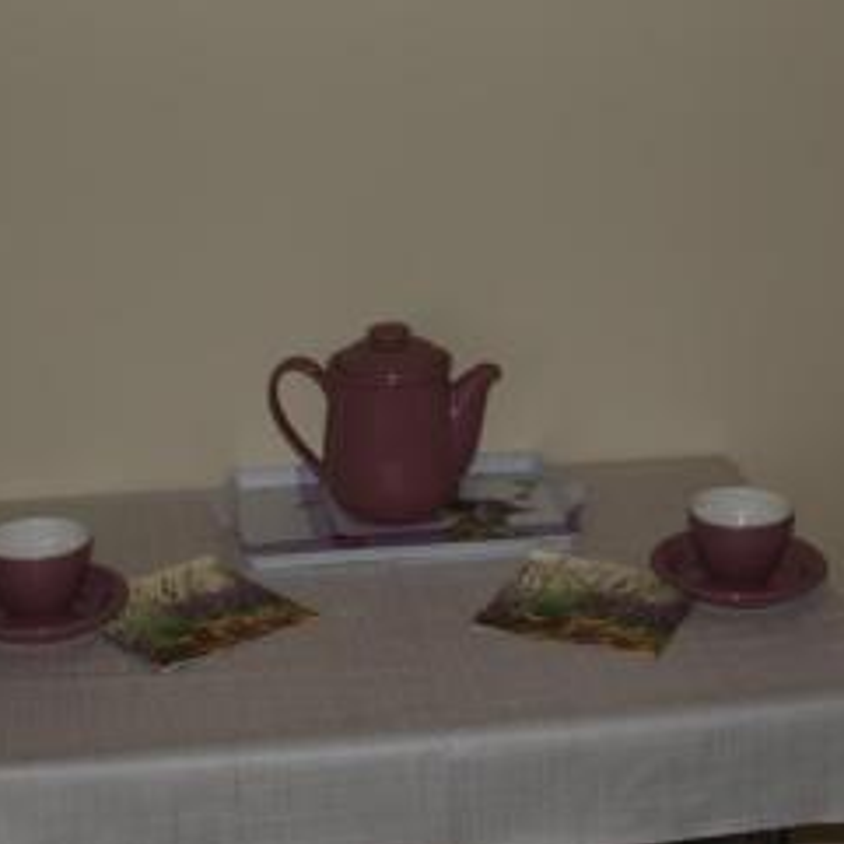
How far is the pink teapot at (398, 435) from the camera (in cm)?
192.6
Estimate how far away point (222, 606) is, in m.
1.793
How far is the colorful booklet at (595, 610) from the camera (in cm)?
181.2
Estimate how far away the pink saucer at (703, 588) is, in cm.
184.7
